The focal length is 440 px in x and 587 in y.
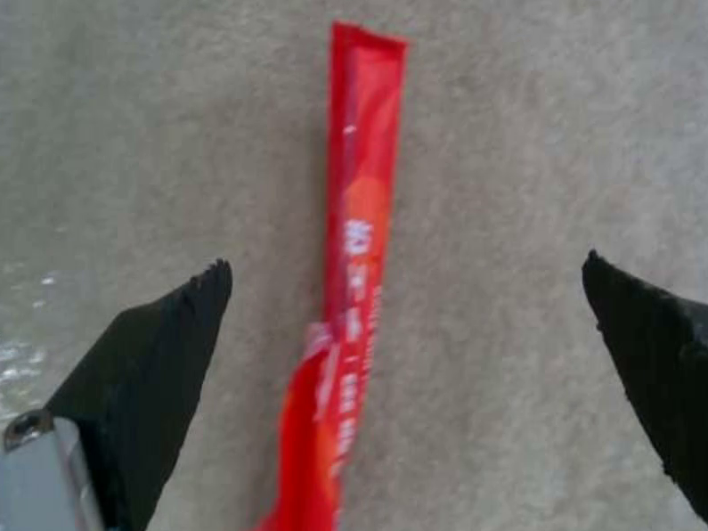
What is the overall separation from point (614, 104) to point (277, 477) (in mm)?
238

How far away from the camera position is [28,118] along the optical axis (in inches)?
9.26

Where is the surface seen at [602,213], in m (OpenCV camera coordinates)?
(0.138, -0.022, 0.234)

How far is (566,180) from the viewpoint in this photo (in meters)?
0.23

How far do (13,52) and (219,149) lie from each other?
113 mm

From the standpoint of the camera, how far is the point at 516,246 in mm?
234

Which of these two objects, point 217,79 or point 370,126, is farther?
point 217,79

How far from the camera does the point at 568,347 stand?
23.2 cm

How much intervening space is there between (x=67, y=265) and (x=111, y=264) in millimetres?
23

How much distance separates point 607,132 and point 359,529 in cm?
21.2

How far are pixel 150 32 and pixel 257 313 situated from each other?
12.5cm

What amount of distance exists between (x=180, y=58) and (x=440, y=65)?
0.14 metres

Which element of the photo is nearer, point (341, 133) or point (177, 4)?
point (341, 133)

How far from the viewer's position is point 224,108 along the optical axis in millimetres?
235

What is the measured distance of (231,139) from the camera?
23.5 centimetres

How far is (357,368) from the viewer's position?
0.20 meters

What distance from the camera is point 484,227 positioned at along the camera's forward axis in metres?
0.23

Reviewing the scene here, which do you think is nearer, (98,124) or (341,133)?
(341,133)

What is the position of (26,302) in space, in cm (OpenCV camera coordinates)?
(-17.0, 1.5, 23.2)

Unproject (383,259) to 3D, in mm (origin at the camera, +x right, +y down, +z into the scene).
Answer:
(15, -2, 219)

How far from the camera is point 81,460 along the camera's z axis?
2.79 inches
